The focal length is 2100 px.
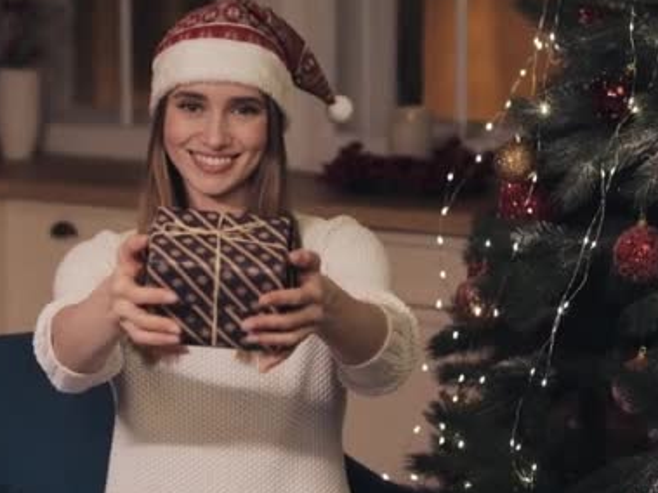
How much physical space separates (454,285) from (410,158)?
388mm

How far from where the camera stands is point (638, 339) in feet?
9.67

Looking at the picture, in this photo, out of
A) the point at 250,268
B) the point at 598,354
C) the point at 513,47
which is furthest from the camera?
the point at 513,47

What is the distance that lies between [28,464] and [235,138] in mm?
736

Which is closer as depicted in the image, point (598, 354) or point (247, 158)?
point (247, 158)

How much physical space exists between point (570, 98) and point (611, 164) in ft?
0.47

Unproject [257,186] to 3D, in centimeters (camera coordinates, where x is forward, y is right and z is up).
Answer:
(216, -7, 6)

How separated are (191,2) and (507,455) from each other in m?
2.16

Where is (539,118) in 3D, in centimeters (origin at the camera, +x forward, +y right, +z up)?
(299, 30, 18)

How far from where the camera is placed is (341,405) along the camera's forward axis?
7.32 ft

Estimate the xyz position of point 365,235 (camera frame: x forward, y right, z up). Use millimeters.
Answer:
(2228, 39, 12)

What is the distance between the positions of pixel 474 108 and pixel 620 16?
1555mm

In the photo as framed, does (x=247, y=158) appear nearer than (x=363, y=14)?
Yes

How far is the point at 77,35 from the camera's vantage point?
17.0ft

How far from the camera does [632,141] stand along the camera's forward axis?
2850 mm

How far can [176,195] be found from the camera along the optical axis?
86.8 inches

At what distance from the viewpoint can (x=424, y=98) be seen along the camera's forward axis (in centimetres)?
460

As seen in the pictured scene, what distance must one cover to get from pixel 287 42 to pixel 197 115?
0.14 meters

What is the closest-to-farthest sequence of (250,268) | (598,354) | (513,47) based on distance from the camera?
1. (250,268)
2. (598,354)
3. (513,47)

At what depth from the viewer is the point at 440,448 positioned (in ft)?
10.6

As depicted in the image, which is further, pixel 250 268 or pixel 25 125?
pixel 25 125

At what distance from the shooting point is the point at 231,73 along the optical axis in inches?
83.4

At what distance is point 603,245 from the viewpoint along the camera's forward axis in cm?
293
